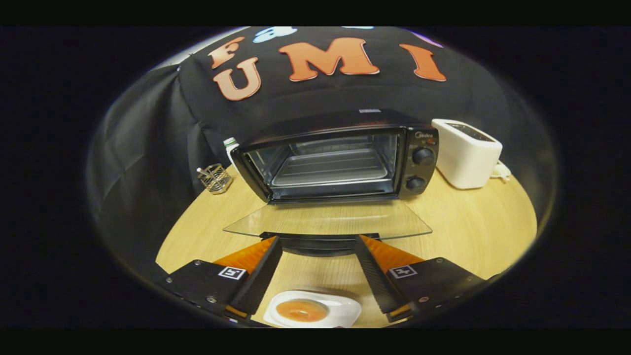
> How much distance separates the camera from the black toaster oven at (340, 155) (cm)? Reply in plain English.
Around 40.6 cm.
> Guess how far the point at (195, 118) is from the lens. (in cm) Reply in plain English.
Somewhere near 61.2 cm.
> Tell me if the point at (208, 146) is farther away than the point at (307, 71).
Yes
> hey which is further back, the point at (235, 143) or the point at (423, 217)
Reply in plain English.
That would be the point at (235, 143).
